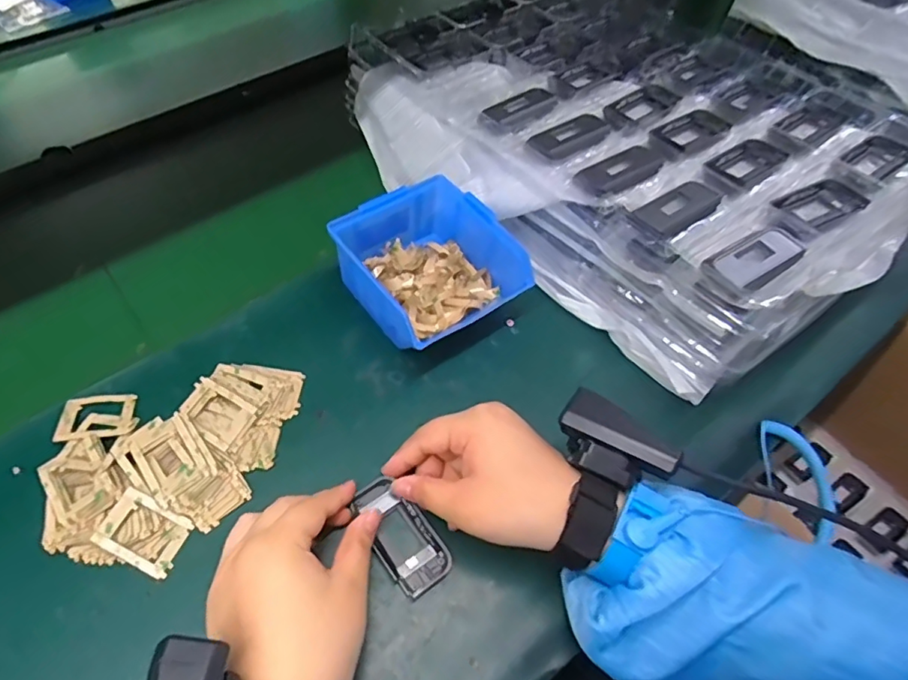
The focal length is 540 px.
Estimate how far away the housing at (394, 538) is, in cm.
36.0
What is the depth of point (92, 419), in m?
0.405
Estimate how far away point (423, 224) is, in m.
0.427
